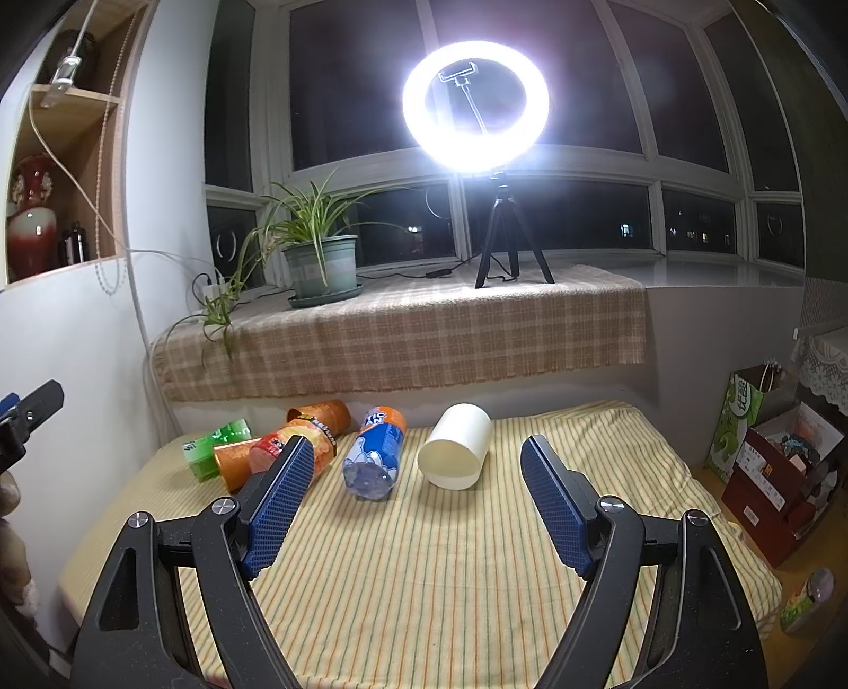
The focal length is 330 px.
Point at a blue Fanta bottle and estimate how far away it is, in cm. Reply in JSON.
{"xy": [378, 453], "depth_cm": 34.6}
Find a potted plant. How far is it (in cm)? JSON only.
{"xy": [321, 265], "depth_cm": 52.0}
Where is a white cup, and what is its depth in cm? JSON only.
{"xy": [456, 451], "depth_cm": 33.4}
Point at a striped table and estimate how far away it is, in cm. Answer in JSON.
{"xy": [451, 573], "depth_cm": 24.4}
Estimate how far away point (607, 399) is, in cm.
47.5
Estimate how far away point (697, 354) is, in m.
0.45
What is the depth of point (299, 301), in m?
0.55
